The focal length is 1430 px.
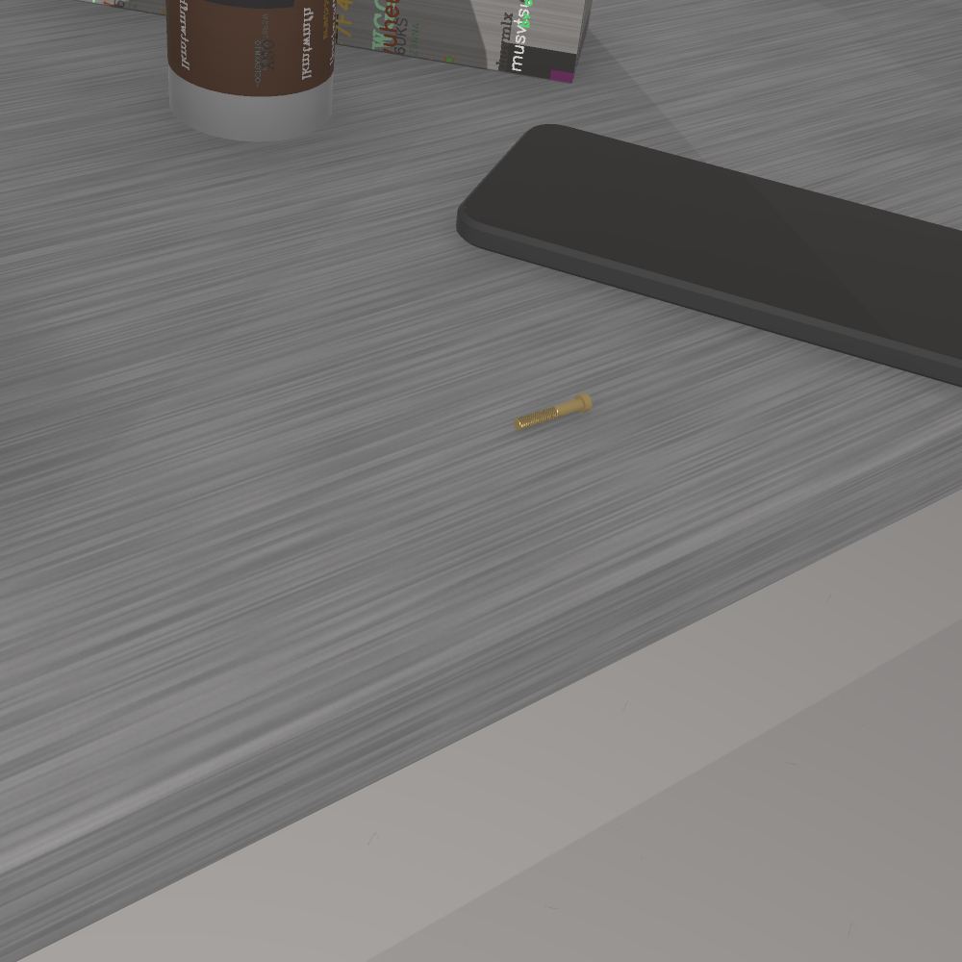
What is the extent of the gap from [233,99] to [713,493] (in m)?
0.205

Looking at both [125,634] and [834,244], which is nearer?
[125,634]

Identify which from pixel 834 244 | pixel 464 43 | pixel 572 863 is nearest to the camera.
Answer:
pixel 834 244

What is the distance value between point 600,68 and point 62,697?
34.1 cm

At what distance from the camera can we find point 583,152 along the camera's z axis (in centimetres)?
44.6

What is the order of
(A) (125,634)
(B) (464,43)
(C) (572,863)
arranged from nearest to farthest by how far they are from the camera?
(A) (125,634) → (B) (464,43) → (C) (572,863)

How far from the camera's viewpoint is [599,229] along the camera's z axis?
0.409 metres

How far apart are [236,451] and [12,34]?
0.243 metres

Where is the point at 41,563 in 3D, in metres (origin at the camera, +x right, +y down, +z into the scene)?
(-0.090, 0.017, 0.291)

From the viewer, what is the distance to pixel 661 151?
0.453m

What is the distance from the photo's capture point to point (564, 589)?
0.990 ft

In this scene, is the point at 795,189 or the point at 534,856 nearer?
the point at 795,189

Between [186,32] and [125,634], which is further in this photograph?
[186,32]

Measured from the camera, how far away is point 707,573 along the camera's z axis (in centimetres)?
32.9

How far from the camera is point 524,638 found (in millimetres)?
296

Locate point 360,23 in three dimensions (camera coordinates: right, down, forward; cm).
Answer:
(-4.3, -16.2, 50.4)

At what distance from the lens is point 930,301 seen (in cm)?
39.7

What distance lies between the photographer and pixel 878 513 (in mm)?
367

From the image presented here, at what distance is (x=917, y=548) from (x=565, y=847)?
2.165 feet

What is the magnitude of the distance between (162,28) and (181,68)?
0.078m

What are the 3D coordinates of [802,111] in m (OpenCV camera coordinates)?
(0.115, -0.132, 0.510)

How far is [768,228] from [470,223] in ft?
0.291

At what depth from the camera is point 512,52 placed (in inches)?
19.76
